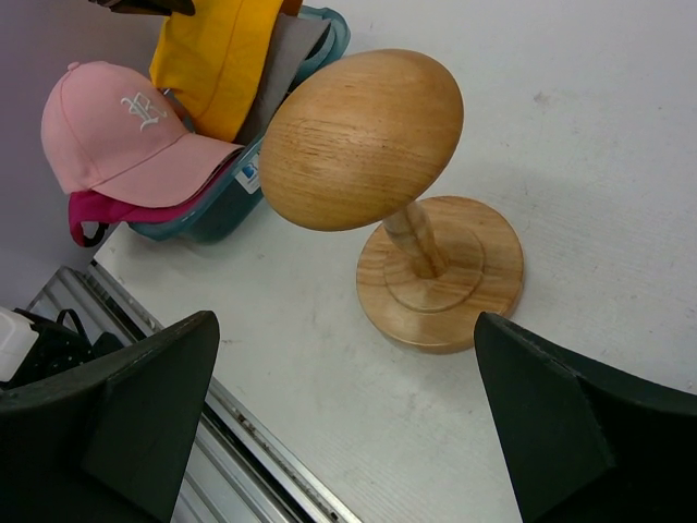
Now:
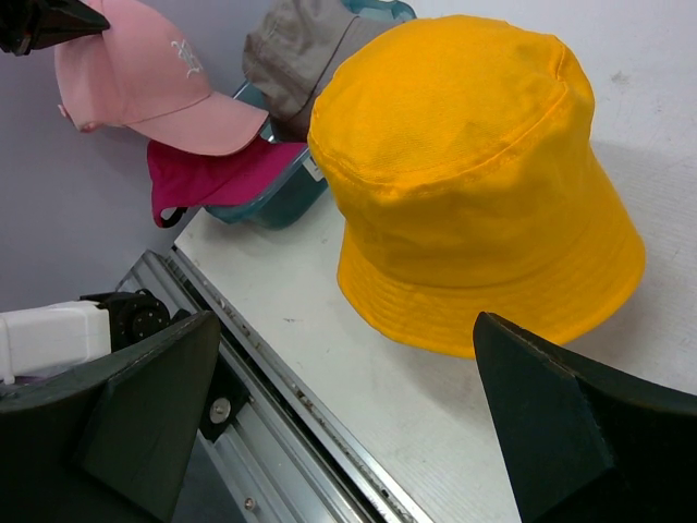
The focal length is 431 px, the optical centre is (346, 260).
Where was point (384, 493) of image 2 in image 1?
[333, 515]
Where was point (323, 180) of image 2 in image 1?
[258, 193]
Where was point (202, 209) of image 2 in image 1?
[123, 224]
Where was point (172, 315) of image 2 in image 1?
[94, 340]
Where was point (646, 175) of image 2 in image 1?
[567, 193]
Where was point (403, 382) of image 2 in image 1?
[348, 403]
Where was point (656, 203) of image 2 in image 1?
[576, 220]
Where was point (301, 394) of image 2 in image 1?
[242, 419]
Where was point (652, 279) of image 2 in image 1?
[576, 293]
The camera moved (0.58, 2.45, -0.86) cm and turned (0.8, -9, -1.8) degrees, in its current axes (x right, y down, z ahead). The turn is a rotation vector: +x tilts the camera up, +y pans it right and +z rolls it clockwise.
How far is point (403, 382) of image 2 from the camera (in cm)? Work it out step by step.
Match in image 1: (348, 403)
Lens distortion: small
Corrected for the turn = (348, 403) rotated by (-0.8, 9, 1.8) degrees = (412, 413)
Shift in y = 413 - 382 = 31 px
Pixels from centre = 413 - 260 = 153 px
Depth = (focal length * move down - pixels from centre * move ahead) / shift = (431 * 2.45 - 153 * (-0.86)) / 31 = (1055.95 - (-131.58)) / 31 = 1187.53 / 31 = 38.3 cm
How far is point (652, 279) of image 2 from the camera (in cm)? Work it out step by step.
Match in image 1: (576, 293)
Lens distortion: small
Corrected for the turn = (576, 293) rotated by (-0.8, 9, 1.8) degrees = (671, 312)
Shift in y = 312 - 279 = 33 px
Pixels from centre = 312 - 260 = 52 px
Depth = (focal length * move down - pixels from centre * move ahead) / shift = (431 * 2.45 - 52 * (-0.86)) / 33 = (1055.95 - (-44.72)) / 33 = 1100.67 / 33 = 33.4 cm
